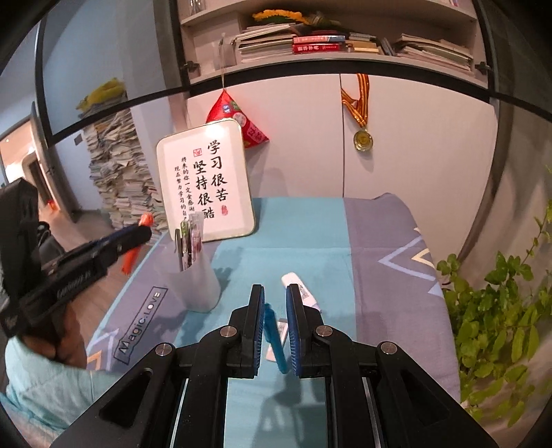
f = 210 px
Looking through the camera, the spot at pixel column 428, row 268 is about 29.3 centimeters away.
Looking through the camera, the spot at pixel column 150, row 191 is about 100.2 centimeters away.
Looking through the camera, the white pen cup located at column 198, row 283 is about 26.8 centimeters away.
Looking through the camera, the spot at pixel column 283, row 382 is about 20.7 centimeters away.
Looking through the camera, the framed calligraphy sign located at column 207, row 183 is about 40.3 centimeters away.
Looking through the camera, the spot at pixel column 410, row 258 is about 31.9 centimeters away.
